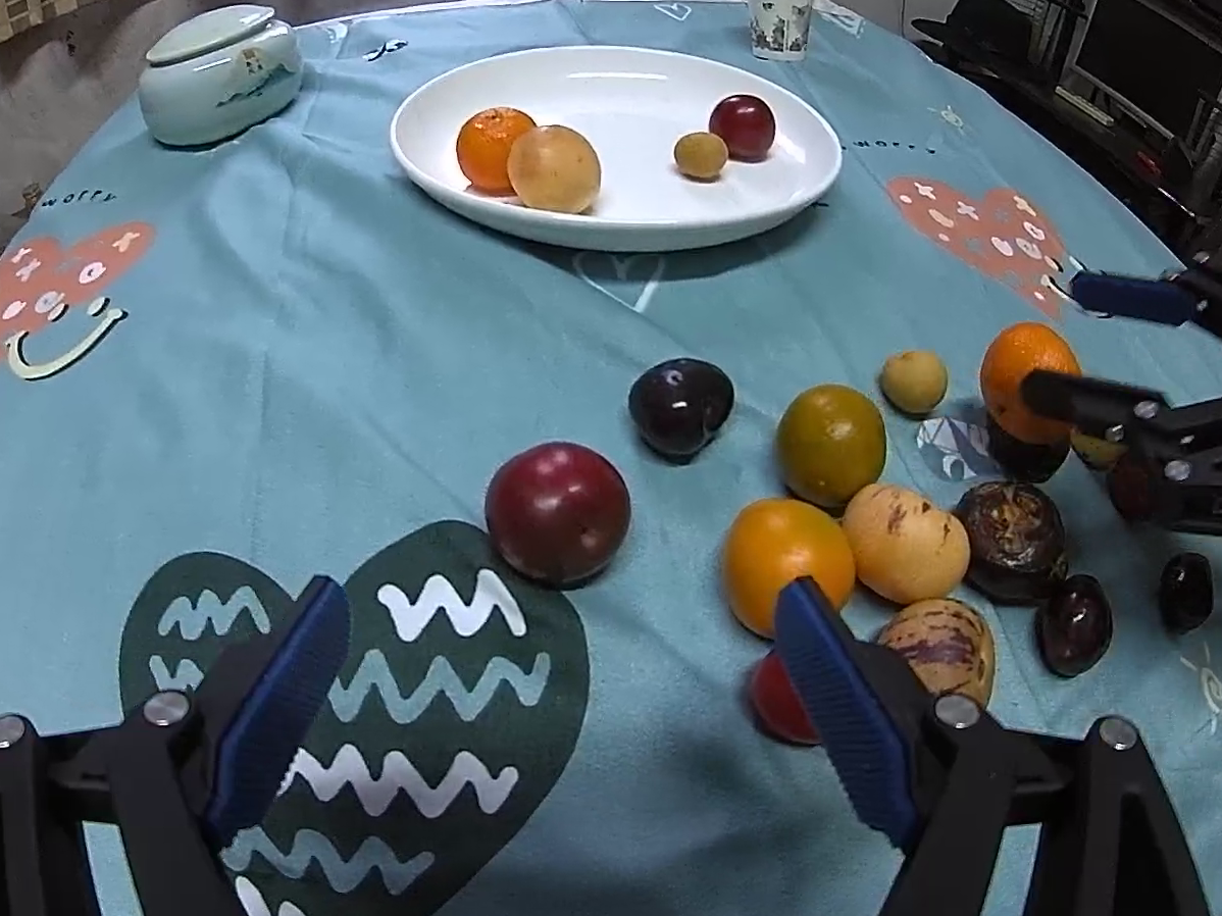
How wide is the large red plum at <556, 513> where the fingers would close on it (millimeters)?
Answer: 40 mm
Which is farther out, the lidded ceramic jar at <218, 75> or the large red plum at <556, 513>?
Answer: the lidded ceramic jar
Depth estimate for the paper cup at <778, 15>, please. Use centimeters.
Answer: 46.8 cm
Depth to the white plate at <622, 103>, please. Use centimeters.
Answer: 38.9 cm
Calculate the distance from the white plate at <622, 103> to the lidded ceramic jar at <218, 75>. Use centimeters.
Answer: 28.7 cm
